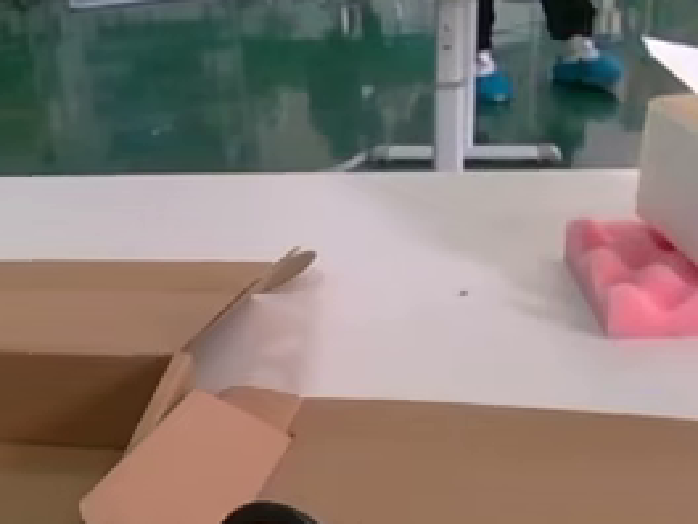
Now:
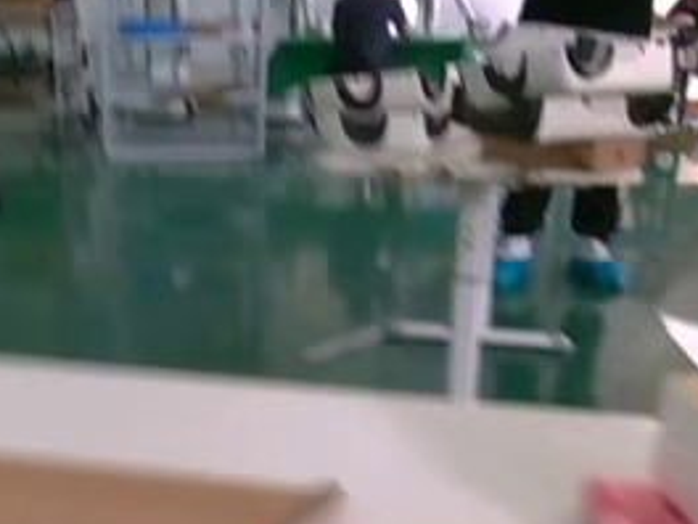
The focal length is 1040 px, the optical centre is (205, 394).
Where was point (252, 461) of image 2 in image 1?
[221, 242]
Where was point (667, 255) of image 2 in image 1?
hidden
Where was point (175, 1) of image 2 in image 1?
out of view
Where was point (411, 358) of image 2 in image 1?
hidden
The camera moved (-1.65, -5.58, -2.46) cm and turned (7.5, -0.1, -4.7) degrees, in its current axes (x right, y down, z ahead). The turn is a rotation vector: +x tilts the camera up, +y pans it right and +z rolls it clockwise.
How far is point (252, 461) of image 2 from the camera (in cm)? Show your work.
Match in image 1: (221, 242)
Lens distortion: small
Corrected for the turn = (221, 242) rotated by (-7.5, 0.1, 4.7) degrees = (229, 381)
Disparity in y = 381 - 461 = -80 px
Pixels from centre = 381 - 394 = -13 px
Depth = (focal length * move down - pixels from centre * move ahead) / disparity = (1040 * (-5.58) - (-13) * (-2.46)) / (-80) = (-5803.2 - 31.98) / (-80) = -5835.18 / (-80) = 72.9 cm
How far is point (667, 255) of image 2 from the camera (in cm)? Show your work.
Match in image 1: hidden, so can't triangulate
Estimated depth ~ 372.9 cm
